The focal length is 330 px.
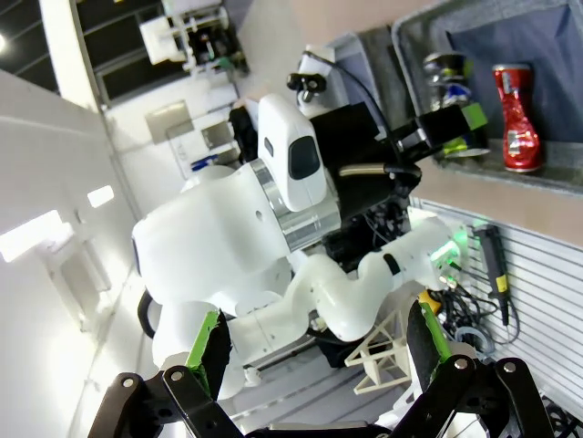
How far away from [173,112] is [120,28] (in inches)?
78.62

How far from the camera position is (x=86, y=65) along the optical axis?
185.42 inches

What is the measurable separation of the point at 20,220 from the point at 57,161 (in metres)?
1.33

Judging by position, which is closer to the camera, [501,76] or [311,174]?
[311,174]

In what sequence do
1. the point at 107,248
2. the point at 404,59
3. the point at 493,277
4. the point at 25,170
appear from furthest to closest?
1. the point at 107,248
2. the point at 25,170
3. the point at 493,277
4. the point at 404,59

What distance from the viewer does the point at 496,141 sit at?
0.40 meters

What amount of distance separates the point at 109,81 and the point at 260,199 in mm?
6344

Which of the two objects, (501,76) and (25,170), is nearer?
(501,76)

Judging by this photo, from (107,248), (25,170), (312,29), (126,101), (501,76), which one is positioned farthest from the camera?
(126,101)

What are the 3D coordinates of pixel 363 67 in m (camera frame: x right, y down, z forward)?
(0.149, -0.323, 0.624)

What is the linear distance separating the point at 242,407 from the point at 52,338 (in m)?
2.47

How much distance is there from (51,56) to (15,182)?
411.4cm

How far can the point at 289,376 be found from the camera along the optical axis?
3739mm

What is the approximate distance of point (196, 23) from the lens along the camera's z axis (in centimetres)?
427.6

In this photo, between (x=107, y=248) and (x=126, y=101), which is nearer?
(x=107, y=248)

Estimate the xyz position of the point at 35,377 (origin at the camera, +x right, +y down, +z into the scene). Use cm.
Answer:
(-146.0, 86.7, 136.8)

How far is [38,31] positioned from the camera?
397.4 centimetres

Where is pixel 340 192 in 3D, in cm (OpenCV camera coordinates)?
(3.8, -2.5, 25.6)

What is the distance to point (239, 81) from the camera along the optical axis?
5490 millimetres

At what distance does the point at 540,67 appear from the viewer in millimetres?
275

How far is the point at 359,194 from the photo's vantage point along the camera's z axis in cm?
25.7

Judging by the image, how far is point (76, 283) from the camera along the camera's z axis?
7.895ft

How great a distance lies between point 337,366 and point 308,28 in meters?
3.46
